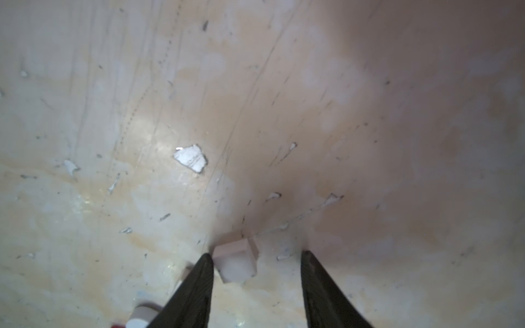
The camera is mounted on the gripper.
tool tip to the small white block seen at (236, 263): 13 mm
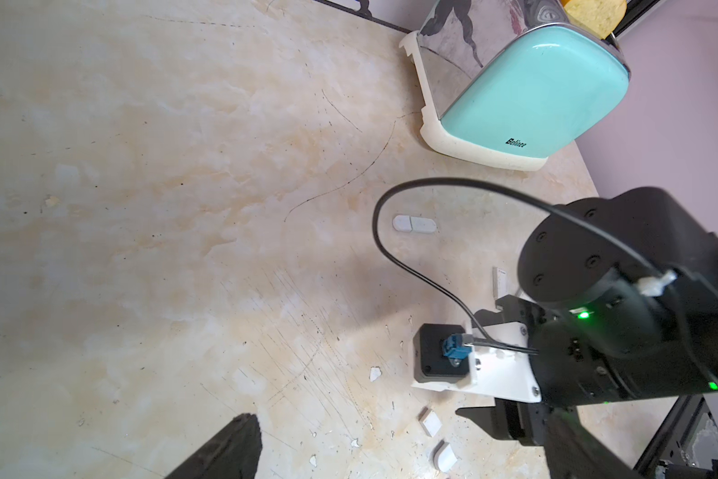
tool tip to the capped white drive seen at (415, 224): 281 mm
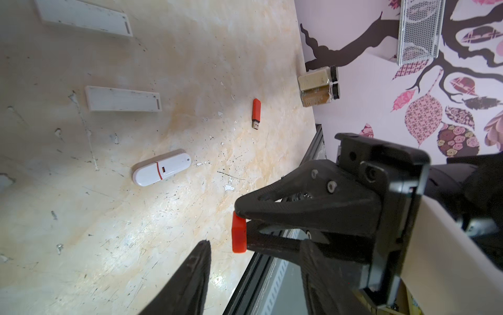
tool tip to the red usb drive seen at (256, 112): 262 mm
